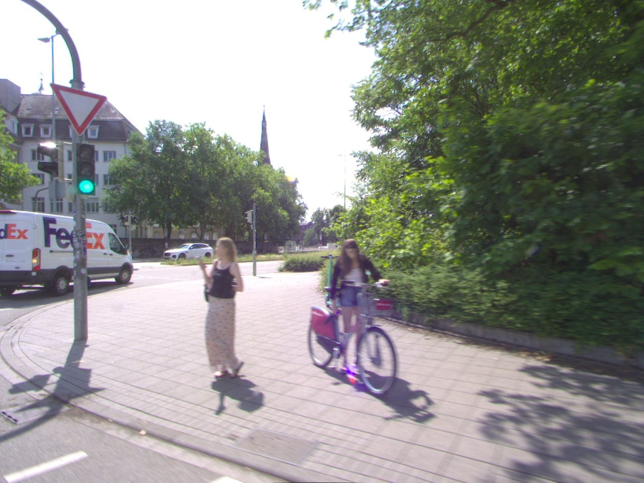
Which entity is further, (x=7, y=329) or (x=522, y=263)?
(x=7, y=329)

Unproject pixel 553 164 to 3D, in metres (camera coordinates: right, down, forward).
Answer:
(3.11, -0.99, 5.39)

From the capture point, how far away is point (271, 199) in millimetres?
63563

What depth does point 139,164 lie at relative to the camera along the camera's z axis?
152ft

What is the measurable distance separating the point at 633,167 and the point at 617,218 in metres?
1.43

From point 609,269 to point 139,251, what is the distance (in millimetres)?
47659

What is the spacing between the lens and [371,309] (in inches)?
164

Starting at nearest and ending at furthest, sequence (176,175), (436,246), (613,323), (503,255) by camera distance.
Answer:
(613,323), (503,255), (436,246), (176,175)

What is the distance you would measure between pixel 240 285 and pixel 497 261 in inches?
149

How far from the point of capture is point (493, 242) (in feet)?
23.2

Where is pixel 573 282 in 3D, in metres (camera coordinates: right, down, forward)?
(3.23, 0.50, 5.12)

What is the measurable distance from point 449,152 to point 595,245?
2720 millimetres

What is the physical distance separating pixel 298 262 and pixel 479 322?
54.4 ft

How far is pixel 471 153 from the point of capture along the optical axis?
6.39m

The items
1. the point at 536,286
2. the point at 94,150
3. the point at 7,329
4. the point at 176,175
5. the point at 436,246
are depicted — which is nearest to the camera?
the point at 536,286

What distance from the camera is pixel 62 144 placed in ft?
20.8

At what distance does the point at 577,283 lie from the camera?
5.05 metres

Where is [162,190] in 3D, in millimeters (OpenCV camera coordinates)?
(-18980, -5786, 46768)

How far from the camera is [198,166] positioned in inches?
1934

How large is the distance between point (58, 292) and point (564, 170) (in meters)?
13.6

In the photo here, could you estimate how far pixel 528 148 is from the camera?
631 cm

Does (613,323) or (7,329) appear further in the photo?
(7,329)

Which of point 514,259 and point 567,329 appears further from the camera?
point 514,259
